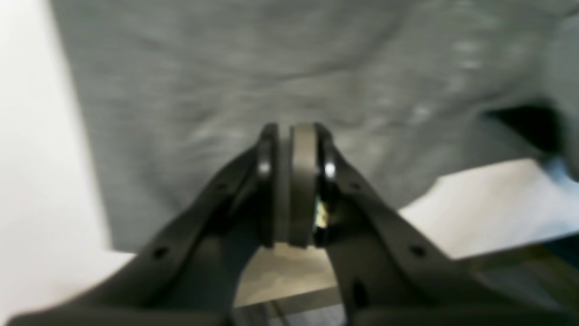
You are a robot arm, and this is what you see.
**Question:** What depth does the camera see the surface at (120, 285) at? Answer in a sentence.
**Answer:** The surface at (120, 285) is at a depth of 55 millimeters.

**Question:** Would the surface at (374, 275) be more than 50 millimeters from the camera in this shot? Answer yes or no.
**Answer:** yes

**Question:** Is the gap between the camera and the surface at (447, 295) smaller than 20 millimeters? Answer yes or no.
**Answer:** no

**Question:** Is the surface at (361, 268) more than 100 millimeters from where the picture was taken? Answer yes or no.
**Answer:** no

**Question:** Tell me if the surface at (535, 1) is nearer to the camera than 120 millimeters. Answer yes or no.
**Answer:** no

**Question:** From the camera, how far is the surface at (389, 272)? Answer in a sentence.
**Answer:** The surface at (389, 272) is at a depth of 63 millimeters.

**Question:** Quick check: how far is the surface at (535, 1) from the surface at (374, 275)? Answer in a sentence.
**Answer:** The distance from the surface at (535, 1) to the surface at (374, 275) is 203 millimeters.

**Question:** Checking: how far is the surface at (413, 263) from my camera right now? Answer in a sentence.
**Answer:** The distance from the camera to the surface at (413, 263) is 60 millimeters.

